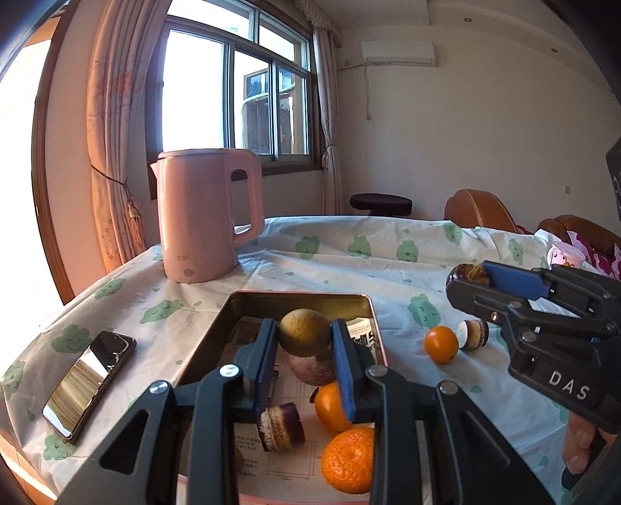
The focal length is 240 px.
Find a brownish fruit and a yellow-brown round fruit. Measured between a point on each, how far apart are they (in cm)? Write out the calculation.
Brownish fruit: at (315, 370), depth ≈ 16.8 cm
Yellow-brown round fruit: at (305, 335), depth ≈ 10.8 cm
Difference across the image ≈ 4.7 cm
Depth difference = 16.8 - 10.8 = 6.0 cm
Total distance = sqrt(difference across the image^2 + depth difference^2) = sqrt(4.7^2 + 6.0^2) = 7.6 cm
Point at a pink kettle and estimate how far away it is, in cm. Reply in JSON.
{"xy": [195, 207], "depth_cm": 32.8}
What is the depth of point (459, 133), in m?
1.744
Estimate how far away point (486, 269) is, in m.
0.126
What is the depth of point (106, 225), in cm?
64.3
